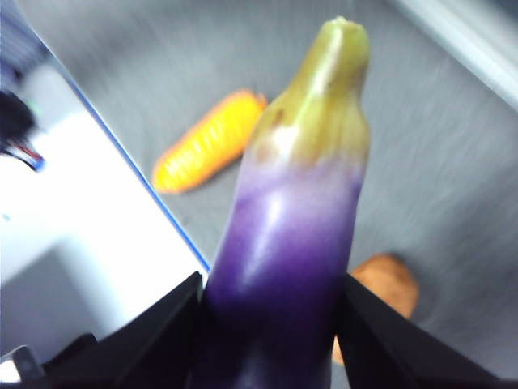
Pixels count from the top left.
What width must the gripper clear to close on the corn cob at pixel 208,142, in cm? 5.1 cm
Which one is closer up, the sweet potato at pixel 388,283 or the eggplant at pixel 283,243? the eggplant
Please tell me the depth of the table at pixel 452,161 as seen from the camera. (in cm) 33.4 cm
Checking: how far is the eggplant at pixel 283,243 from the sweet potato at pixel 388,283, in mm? 232 mm
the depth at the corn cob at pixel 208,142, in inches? 13.7 in
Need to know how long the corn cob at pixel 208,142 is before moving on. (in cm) 14.2 cm
